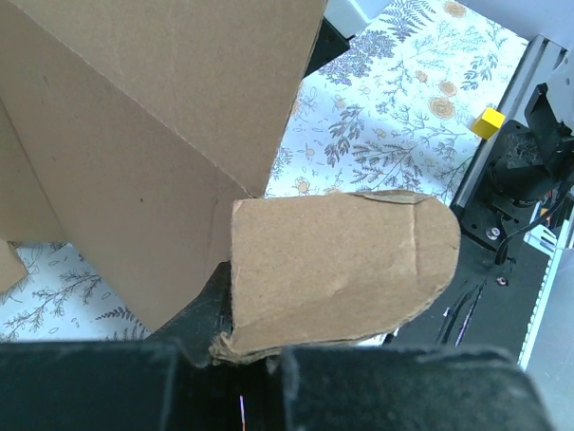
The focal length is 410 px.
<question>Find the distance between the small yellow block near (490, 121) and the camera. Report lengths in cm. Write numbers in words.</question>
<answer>fifty-four centimetres</answer>
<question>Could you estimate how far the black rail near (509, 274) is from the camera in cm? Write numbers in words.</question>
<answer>forty-six centimetres</answer>
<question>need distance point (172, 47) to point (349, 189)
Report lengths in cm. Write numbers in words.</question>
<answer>thirty-seven centimetres</answer>
